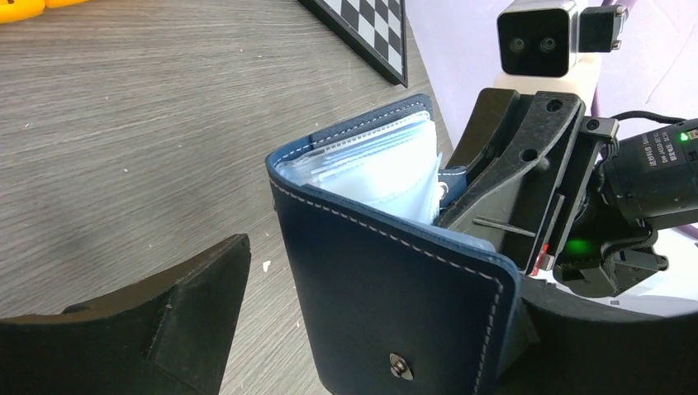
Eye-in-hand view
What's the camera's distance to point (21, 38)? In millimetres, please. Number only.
209
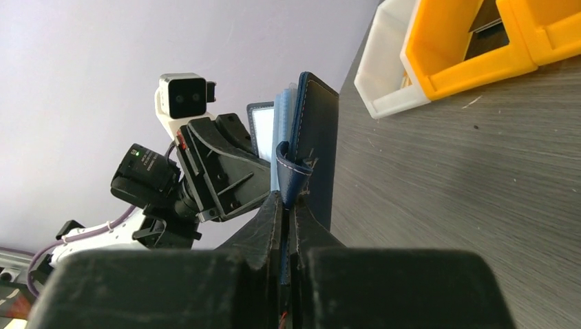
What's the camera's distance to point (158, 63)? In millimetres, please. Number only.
693
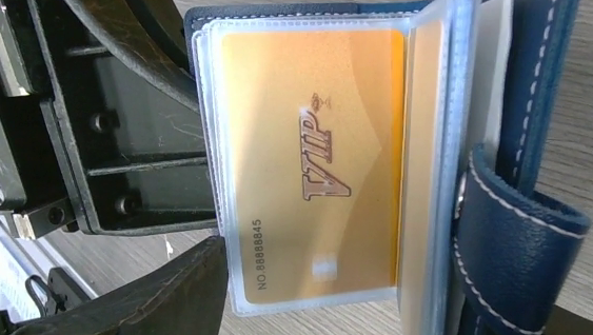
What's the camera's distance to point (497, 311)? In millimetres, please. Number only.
65
